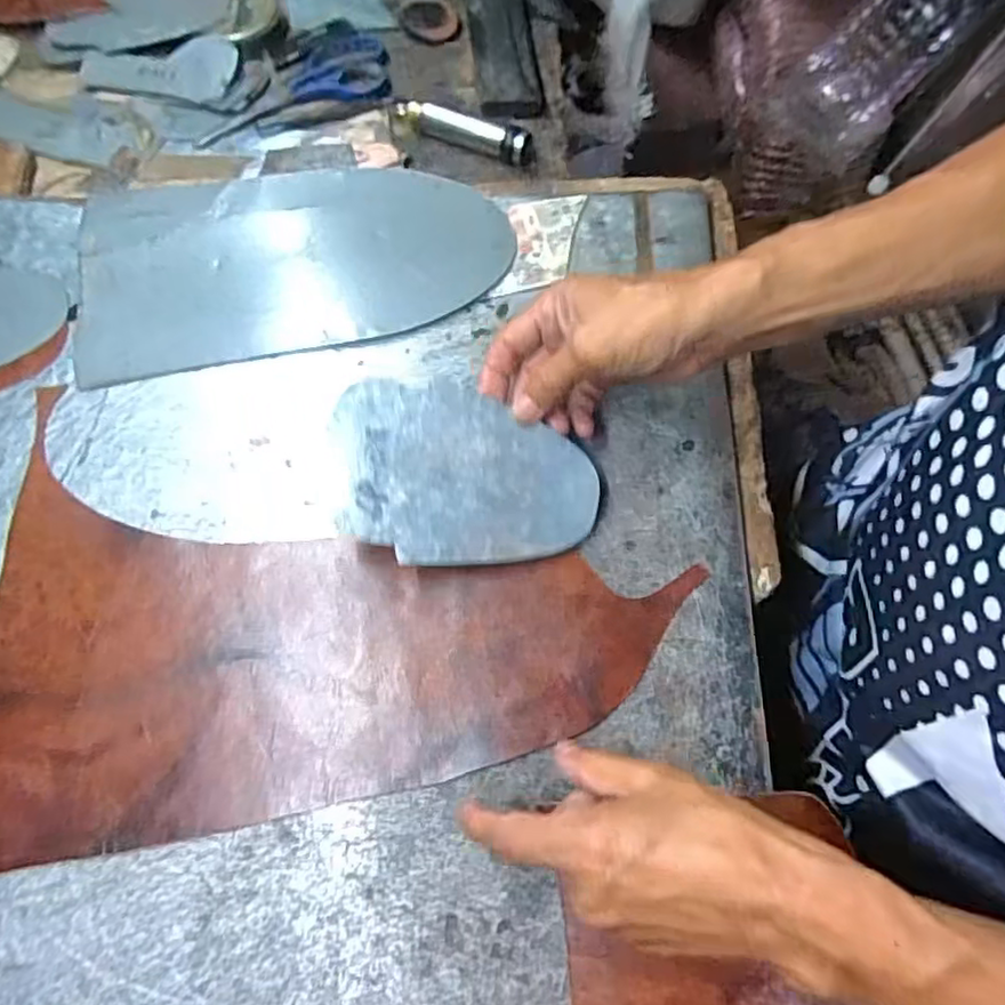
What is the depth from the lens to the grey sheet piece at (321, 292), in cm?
52.2
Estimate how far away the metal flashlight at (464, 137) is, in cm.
58.7
